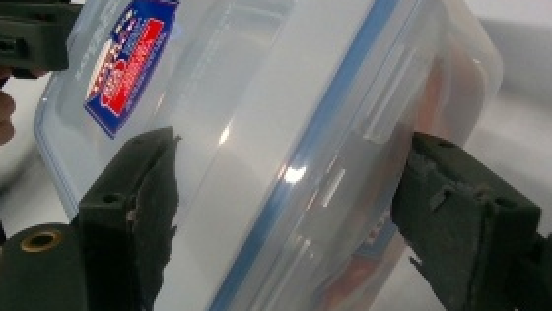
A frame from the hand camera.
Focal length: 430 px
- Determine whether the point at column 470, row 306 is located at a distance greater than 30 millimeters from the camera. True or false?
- True
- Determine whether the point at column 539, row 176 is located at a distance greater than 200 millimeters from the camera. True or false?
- False
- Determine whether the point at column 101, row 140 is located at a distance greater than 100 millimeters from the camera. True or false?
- True
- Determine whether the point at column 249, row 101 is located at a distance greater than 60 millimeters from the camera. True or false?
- True
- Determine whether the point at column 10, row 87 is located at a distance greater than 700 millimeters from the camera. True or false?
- False
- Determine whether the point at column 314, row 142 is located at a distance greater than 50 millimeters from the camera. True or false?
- True
